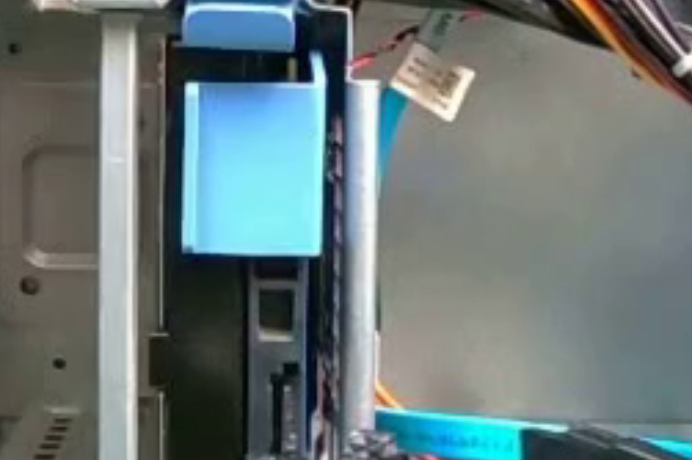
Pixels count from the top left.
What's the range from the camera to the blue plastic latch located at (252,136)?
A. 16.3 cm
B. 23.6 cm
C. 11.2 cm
A
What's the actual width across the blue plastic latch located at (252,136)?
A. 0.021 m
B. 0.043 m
A
